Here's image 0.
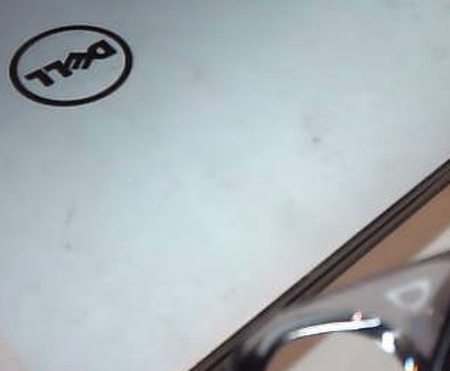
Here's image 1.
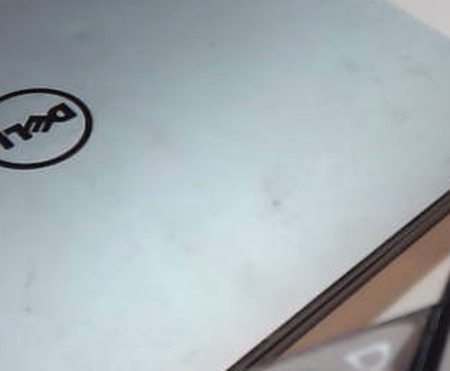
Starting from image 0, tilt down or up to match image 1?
Up.

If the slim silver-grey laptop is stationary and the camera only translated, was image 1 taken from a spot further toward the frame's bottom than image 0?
No.

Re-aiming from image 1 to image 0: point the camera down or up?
Down.

